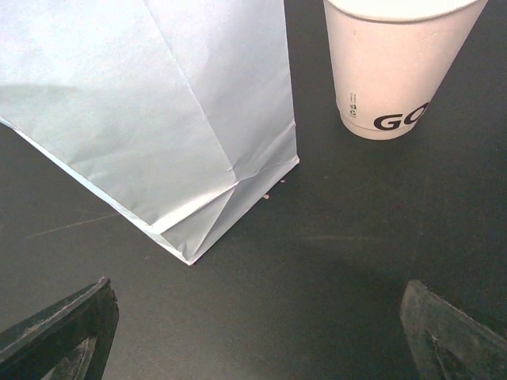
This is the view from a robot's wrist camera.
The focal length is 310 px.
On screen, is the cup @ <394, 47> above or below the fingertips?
In the photo, the cup @ <394, 47> is above the fingertips.
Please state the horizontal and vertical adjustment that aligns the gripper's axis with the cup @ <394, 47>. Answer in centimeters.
Move 6.8 centimeters right and 6.9 centimeters up.
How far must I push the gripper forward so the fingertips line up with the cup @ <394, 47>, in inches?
4.0 inches ahead.
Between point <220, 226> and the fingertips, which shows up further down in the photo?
The fingertips are further down in the photo.
